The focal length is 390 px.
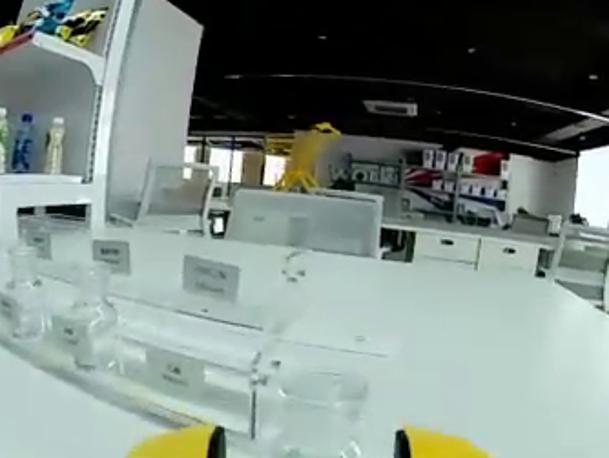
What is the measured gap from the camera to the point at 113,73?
1.031 meters

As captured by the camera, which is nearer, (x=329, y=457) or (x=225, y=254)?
(x=329, y=457)

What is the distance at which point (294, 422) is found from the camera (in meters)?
0.145

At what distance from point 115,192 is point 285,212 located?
2.118 m

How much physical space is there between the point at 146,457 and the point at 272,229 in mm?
1070

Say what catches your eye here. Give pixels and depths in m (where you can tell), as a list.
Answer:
- rack (170, 347): 0.261 m
- clear reagent bottle (312, 455)

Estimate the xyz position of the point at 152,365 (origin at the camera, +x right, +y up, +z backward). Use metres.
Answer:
(-0.114, -0.100, -0.257)

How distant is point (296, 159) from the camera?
2.568 metres

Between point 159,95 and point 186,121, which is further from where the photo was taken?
point 186,121

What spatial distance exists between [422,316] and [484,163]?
5.460m

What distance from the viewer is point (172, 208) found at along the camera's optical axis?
6.739 ft

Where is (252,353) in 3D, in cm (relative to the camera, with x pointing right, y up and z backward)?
(-3.7, -8.8, -26.4)

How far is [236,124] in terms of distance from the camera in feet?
18.317

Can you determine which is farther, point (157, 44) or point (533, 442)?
point (157, 44)

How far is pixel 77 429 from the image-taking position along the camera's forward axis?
0.207 meters

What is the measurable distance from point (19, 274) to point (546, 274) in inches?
98.90

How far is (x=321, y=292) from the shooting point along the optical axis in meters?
0.640

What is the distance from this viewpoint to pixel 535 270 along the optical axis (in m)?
2.039
